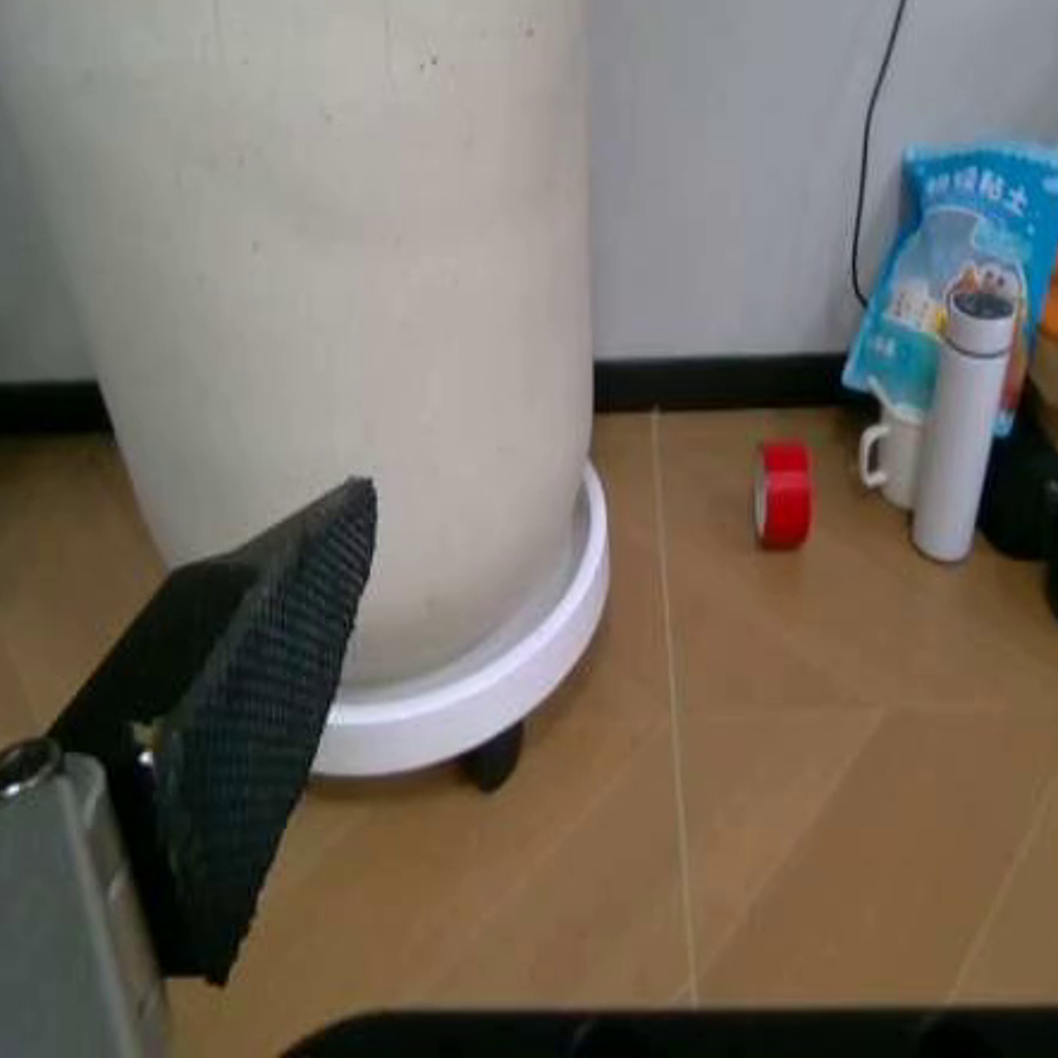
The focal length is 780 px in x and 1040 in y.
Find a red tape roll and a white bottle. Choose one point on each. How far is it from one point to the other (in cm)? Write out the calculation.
Red tape roll: at (782, 483), depth ≈ 84.9 cm
White bottle: at (982, 318), depth ≈ 76.4 cm
Offset across the image ≈ 22.0 cm
Depth offset = 84.9 - 76.4 = 8.5 cm
Total distance = √(offset across the image² + depth offset²) = √(22.0² + 8.5²) = 23.6 cm
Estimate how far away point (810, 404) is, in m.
1.103
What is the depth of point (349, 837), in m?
0.668
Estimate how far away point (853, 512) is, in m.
0.948
